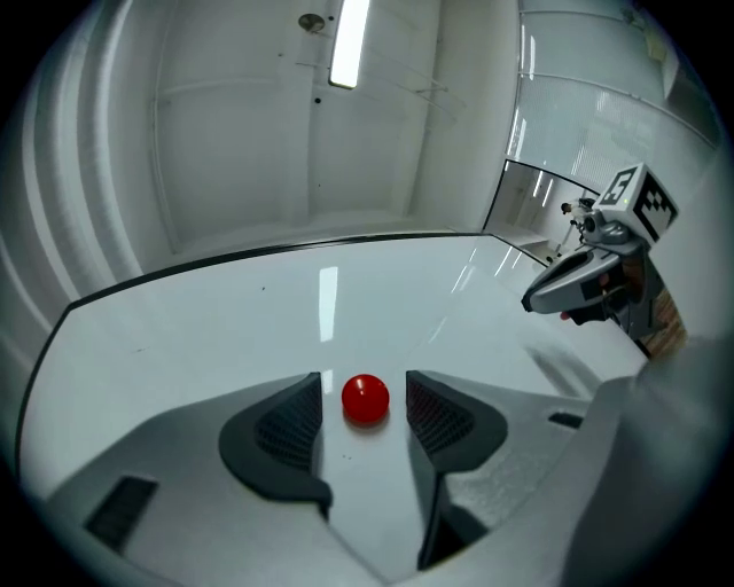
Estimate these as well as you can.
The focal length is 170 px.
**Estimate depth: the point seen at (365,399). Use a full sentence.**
The point seen at (365,399) lies at roughly 0.3 feet from the camera.

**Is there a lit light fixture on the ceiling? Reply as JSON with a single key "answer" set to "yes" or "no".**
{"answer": "yes"}

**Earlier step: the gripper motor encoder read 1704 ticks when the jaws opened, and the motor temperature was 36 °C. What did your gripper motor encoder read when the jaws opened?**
The gripper motor encoder read 1704 ticks when the jaws opened.

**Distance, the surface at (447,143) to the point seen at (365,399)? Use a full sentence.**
The surface at (447,143) and the point seen at (365,399) sit about 9.1 feet from each other.

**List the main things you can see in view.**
Gripper fingers, red ball, white table, another robot gripper, black-and-white marker cube, ceiling light

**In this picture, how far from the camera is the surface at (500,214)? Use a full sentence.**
The depth at the surface at (500,214) is 6.2 feet.

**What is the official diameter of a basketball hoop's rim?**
A regulation basketball rim is 18 inches, or about 46 centimetres, in diameter.

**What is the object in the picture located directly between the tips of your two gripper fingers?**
It is a shiny red ball.

